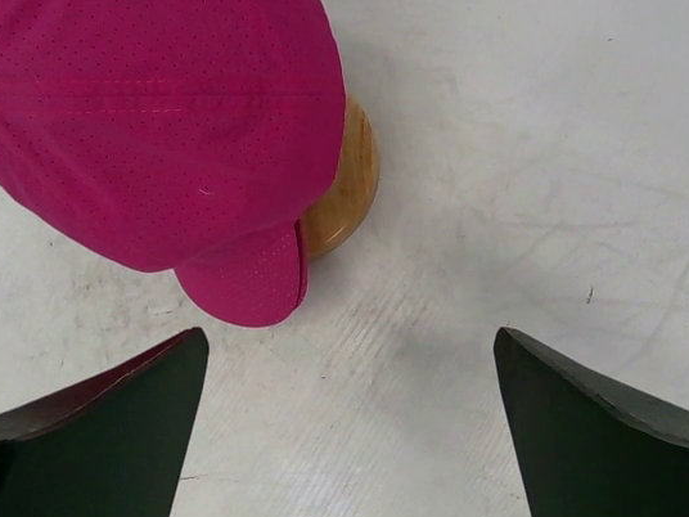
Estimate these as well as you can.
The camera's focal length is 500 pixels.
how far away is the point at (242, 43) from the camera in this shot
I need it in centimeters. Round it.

19 cm

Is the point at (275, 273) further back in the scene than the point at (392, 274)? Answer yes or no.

no

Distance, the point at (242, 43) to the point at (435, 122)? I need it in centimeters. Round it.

23 cm

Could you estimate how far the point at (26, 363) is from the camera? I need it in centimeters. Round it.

43 cm

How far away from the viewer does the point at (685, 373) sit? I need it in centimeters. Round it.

33 cm

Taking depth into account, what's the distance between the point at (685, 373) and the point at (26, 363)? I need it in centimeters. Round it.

52 cm

